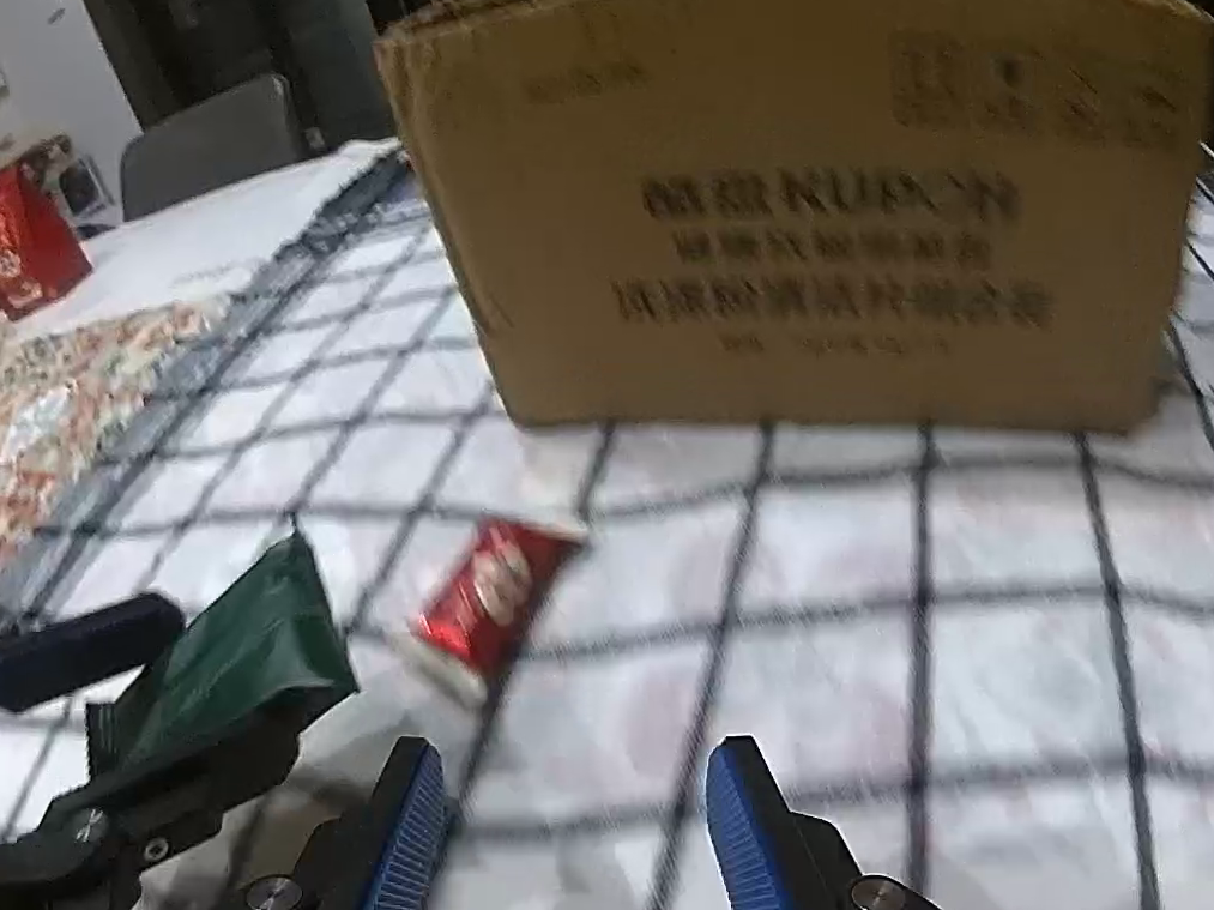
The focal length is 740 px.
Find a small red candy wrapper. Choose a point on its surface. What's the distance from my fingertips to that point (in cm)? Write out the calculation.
Where the fingertips would meet: pixel (580, 760), depth ~ 12.9 cm
Small red candy wrapper: pixel (473, 620), depth ~ 20.5 cm
Ahead = object depth - fingertip depth = 20.5 - 12.9 = 7.6 cm
Right of the fingertips ~ -2.9 cm
Down from the fingertips ~ -1.9 cm
Distance = sqrt(ahead**2 + right**2 + down**2) = sqrt(7.6**2 + (-2.9)**2 + (-1.9)**2) = 8.4 cm
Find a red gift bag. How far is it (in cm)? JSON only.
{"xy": [26, 252], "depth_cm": 65.5}
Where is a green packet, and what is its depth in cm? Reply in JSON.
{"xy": [266, 642], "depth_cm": 14.7}
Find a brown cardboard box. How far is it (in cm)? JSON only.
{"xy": [886, 176], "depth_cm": 16.5}
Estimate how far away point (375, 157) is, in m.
0.631
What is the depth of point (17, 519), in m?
0.366
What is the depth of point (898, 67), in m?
0.140
